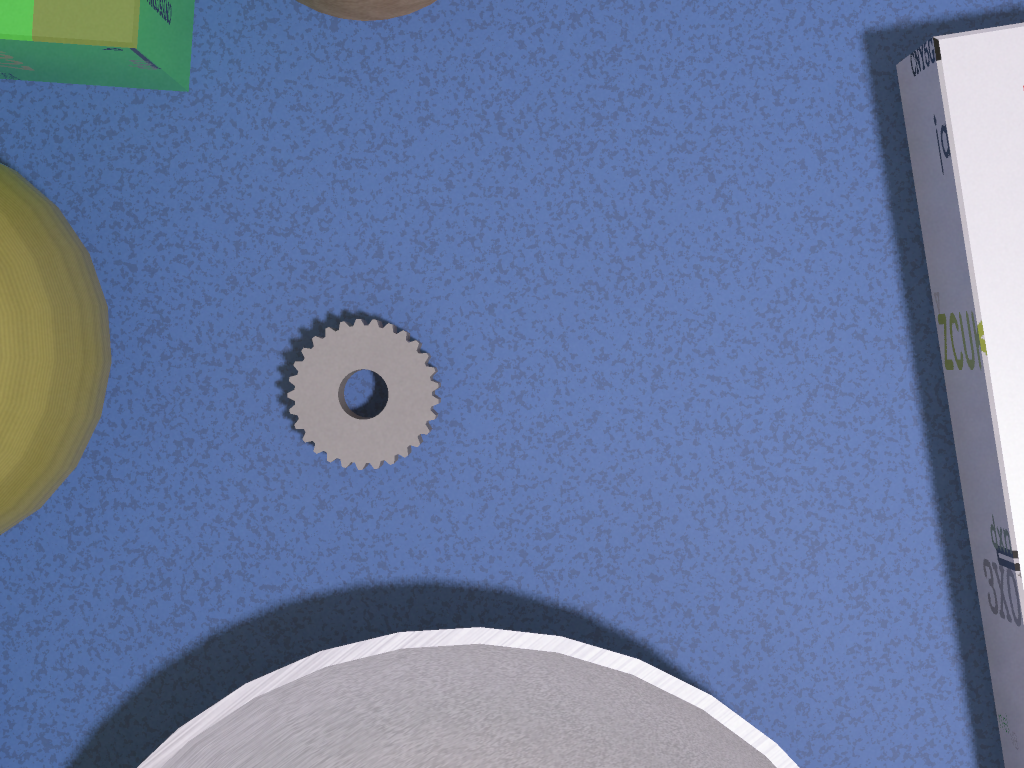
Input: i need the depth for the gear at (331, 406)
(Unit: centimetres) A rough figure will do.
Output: 39
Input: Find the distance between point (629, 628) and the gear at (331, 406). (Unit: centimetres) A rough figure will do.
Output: 8
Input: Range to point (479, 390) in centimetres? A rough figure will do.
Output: 41
